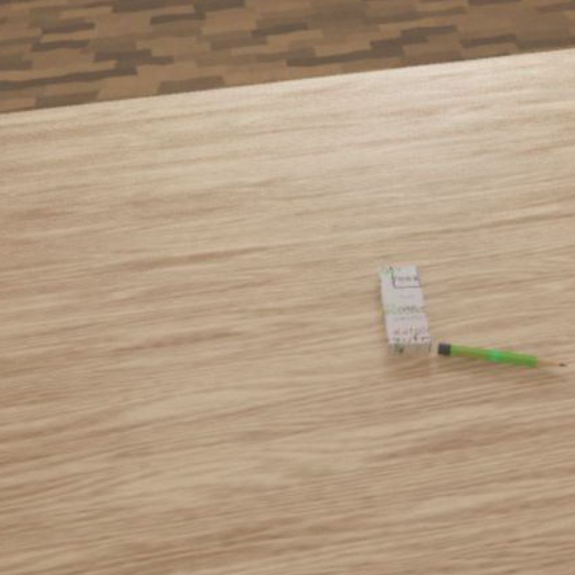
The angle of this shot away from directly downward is 42 deg.
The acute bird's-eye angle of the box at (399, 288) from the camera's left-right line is 90 deg.
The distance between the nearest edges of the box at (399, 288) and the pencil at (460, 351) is 6 mm.
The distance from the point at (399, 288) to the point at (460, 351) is 78 mm.
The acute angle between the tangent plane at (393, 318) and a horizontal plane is 1 deg.
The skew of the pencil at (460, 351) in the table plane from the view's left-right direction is 14 deg.
